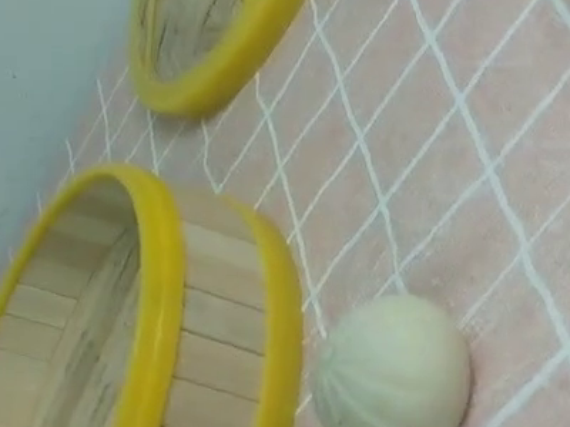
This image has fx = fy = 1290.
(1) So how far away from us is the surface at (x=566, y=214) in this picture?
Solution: Approx. 14.8 inches.
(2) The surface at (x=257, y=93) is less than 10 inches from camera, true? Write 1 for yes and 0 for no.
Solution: 0
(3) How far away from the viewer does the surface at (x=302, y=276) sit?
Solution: Approx. 19.7 inches.
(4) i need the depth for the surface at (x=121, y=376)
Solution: Approx. 22.1 inches.
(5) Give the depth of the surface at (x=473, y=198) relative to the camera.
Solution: Approx. 16.4 inches.
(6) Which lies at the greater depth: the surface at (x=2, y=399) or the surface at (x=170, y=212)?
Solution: The surface at (x=2, y=399).
